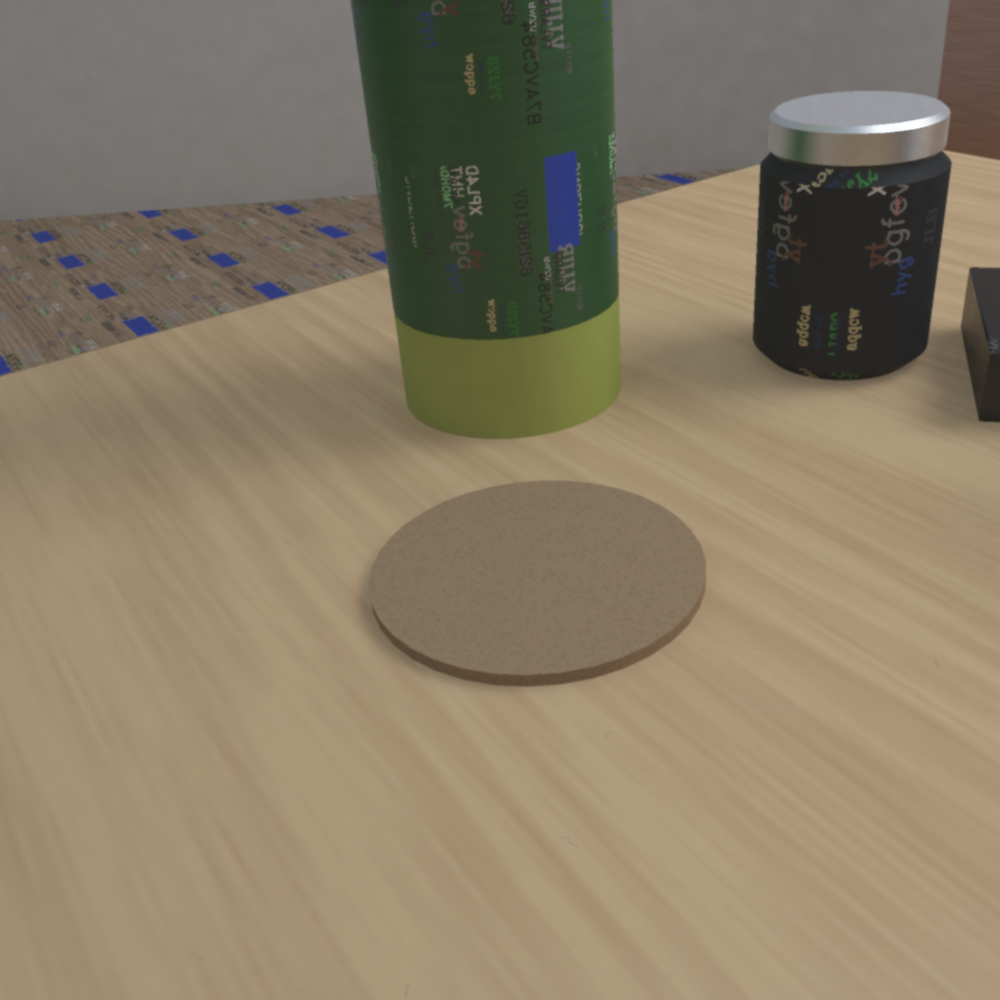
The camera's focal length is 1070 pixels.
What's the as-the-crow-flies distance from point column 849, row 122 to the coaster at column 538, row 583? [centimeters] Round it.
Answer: 20
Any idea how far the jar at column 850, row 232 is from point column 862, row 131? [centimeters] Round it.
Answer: 3
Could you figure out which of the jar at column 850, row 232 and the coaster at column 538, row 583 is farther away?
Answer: jar
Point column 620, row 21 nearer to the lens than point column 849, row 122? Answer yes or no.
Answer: no
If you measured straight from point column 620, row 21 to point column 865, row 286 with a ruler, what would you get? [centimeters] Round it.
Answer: 304
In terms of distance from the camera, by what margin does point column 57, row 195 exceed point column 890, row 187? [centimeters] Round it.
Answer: 308
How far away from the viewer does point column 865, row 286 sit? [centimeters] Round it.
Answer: 40
